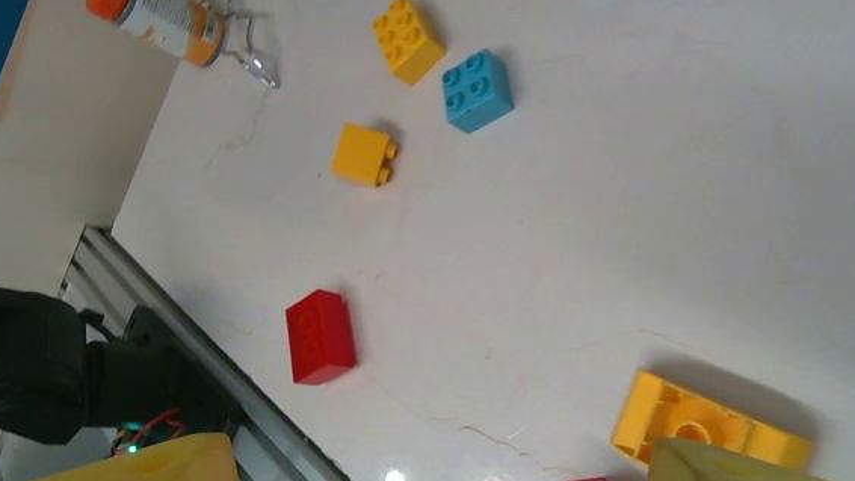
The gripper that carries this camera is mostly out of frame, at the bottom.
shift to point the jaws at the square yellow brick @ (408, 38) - 2 centimeters to the left and 3 centimeters up.
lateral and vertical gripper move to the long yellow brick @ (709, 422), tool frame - Shift 9 centimeters to the right and 7 centimeters down.
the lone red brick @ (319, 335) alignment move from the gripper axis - The in-plane displacement from the gripper axis to the lone red brick @ (319, 335) amounts to 7 centimeters to the left and 12 centimeters down.
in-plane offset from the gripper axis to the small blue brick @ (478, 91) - 2 centimeters to the right and 1 centimeter up.
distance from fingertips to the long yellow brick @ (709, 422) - 15 centimeters.
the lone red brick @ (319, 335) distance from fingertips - 26 centimeters.
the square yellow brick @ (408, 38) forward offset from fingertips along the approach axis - 31 centimeters.
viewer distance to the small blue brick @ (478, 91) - 31 centimeters.
